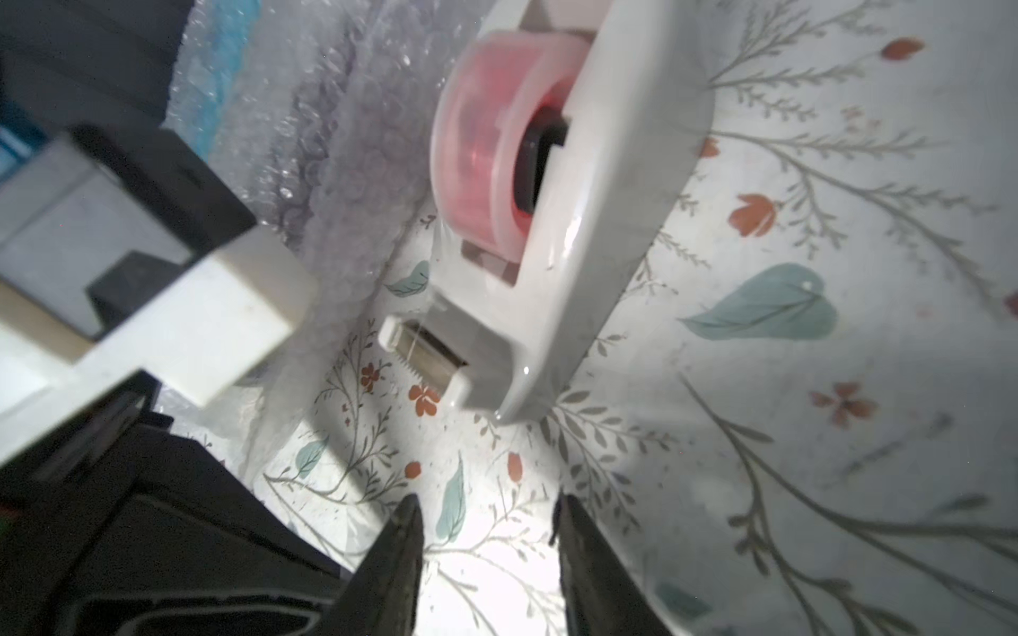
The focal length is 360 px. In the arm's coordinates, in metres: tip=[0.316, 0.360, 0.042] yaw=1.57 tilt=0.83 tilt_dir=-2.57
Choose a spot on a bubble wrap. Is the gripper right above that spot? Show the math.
Bubble wrap: pixel (319, 149)
Where the gripper would land: (543, 490)
Error right in the image ≈ -0.056 m
Error up in the image ≈ 0.106 m
Image right, in the arm's axes = (cos(yaw), sin(yaw)) = (cos(1.57), sin(1.57)) = (0.001, 1.000)
Image up, in the arm's axes = (-sin(yaw), cos(yaw)) = (-1.000, 0.001)
Move = error right × image right + error up × image up = -0.056 × (0.001, 1.000) + 0.106 × (-1.000, 0.001) = (-0.106, -0.056) m
New position = tip + move = (0.316, 0.360) + (-0.106, -0.056) = (0.210, 0.304) m
Distance to move = √((-0.106)² + (-0.056)²) = 0.120 m
Lined up (within 0.02 m)? 0.120 ≥ 0.02, so no
